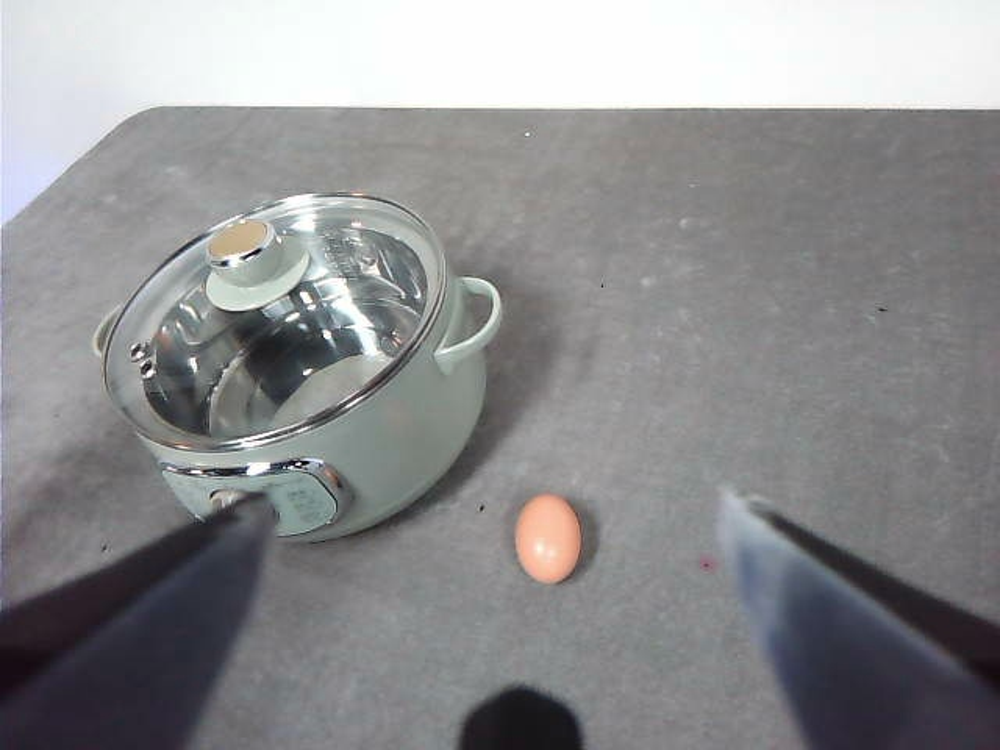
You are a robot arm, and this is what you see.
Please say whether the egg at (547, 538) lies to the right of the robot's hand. yes
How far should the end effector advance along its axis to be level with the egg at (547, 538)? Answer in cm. roughly 26 cm
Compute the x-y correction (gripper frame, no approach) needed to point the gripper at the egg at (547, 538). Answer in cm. 2 cm to the right, 18 cm down
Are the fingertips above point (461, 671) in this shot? yes
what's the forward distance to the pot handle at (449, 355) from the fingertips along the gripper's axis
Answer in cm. roughly 31 cm
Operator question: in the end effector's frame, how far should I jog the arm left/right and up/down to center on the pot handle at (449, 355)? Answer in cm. 4 cm to the left, 8 cm down
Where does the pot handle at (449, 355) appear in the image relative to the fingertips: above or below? above
